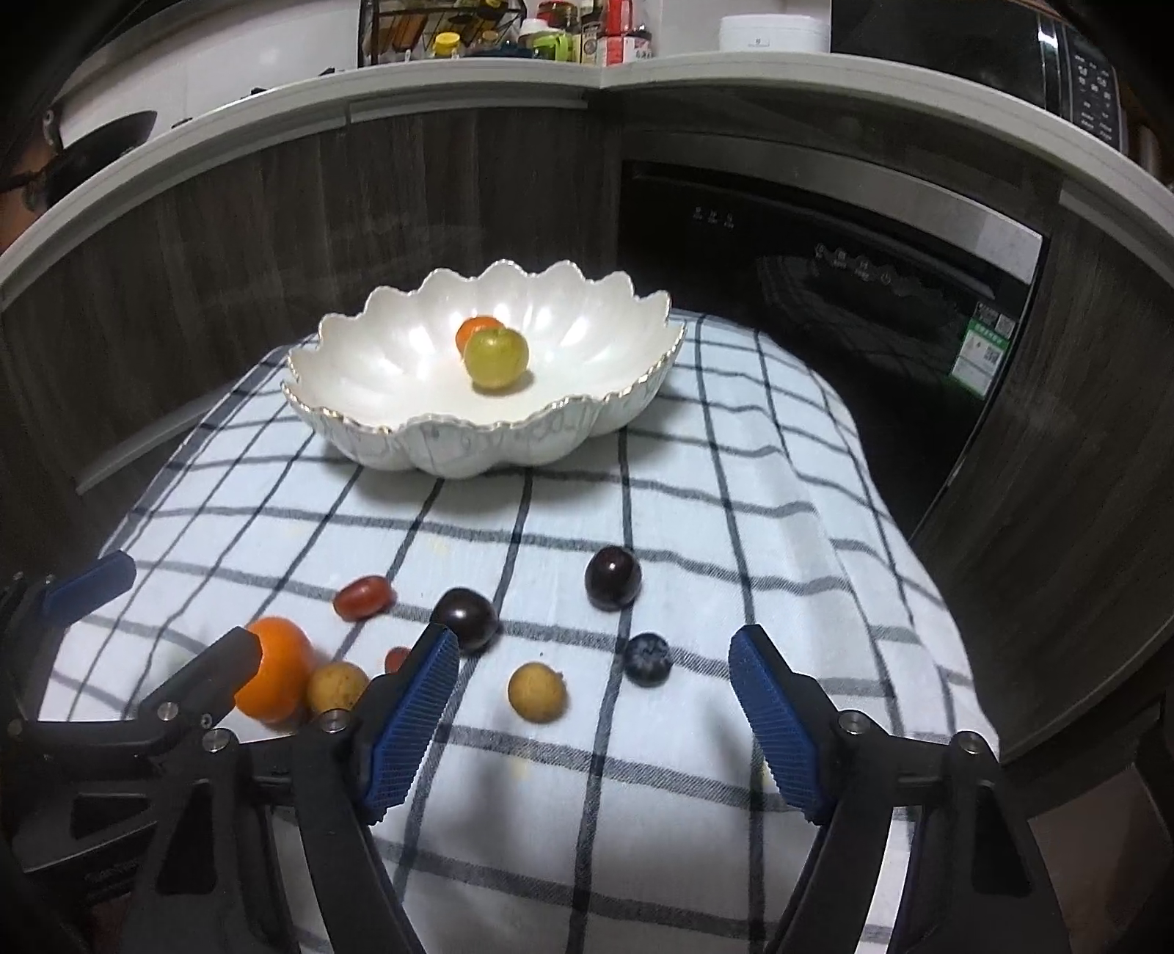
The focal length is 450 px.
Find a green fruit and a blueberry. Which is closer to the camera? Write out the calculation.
Green fruit: pixel (495, 357), depth ≈ 30.1 cm
Blueberry: pixel (646, 658), depth ≈ 17.1 cm
Depths: 17.1 < 30.1
Answer: blueberry
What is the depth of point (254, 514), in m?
0.24
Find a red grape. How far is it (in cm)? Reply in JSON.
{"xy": [362, 596], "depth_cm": 18.7}
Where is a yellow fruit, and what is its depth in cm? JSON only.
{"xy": [537, 692], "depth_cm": 15.4}
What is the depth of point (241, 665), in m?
0.10
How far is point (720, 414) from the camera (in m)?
0.32
